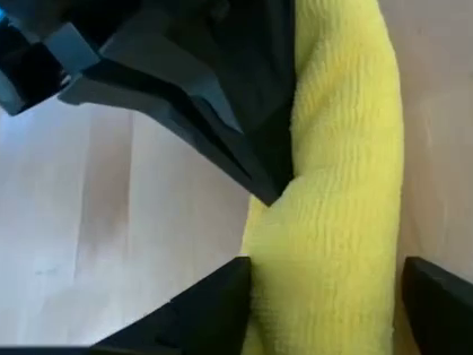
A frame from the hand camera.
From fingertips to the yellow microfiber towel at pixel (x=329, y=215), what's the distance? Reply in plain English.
The gap between the jaw tips and the yellow microfiber towel at pixel (x=329, y=215) is about 0.8 in.
